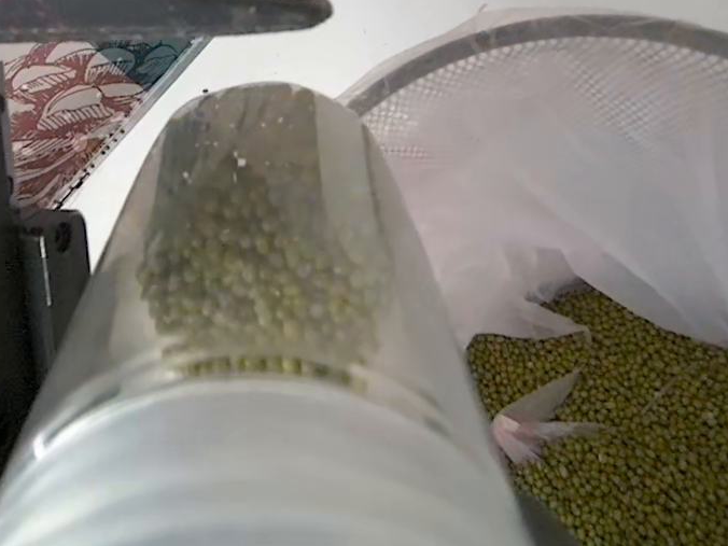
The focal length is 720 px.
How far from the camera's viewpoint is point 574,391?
47.8cm

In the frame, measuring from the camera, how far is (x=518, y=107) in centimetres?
30.6

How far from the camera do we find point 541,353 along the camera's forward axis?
1.581ft

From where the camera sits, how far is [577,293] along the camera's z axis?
0.49 meters

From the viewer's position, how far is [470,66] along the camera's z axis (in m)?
0.28

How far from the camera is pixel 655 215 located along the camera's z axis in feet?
1.15

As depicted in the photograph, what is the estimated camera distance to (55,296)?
17.3 centimetres

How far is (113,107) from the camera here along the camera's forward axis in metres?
0.73

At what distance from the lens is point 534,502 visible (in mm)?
101
